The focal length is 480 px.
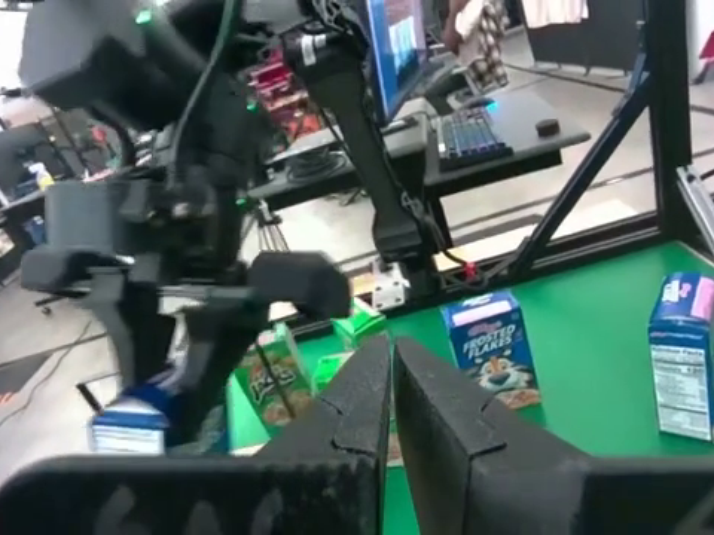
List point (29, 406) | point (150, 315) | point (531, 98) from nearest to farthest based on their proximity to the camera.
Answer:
1. point (150, 315)
2. point (531, 98)
3. point (29, 406)

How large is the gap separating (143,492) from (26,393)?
11.834 ft

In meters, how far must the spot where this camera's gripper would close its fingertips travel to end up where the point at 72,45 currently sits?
0.20

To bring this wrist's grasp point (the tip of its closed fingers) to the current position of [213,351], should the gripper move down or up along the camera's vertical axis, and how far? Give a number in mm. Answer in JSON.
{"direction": "down", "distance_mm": 24}

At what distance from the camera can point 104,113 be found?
232 mm

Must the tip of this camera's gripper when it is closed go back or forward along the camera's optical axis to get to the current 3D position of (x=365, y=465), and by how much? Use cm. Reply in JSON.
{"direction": "back", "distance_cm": 7.3}

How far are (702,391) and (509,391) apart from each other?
164 mm

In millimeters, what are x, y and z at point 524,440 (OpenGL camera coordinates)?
(21, -22, -61)

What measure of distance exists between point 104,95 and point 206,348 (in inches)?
5.17

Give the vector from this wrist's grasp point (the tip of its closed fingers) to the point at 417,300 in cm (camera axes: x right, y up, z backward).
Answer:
(8.3, -3.1, -62.3)

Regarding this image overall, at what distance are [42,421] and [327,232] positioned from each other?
7.024 ft

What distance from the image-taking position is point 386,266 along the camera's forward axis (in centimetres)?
84.9

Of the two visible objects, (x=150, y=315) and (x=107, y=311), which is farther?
(x=150, y=315)

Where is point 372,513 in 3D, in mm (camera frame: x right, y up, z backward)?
(1, -19, -37)

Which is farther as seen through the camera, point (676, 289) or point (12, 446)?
point (12, 446)

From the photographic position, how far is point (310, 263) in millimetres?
233

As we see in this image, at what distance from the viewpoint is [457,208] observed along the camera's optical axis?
3.22 meters

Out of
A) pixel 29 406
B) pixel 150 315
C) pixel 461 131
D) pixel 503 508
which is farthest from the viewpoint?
pixel 29 406

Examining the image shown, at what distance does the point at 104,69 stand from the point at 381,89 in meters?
0.79

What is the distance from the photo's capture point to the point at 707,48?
3638 mm

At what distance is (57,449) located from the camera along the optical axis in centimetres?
227.9

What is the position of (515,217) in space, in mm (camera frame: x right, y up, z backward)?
(934, 294, -2868)

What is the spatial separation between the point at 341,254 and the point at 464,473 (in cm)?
313.0

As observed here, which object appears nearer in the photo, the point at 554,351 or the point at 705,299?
the point at 705,299

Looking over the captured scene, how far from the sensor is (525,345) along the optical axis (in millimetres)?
471

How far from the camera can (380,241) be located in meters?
0.68

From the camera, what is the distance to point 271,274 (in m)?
0.23
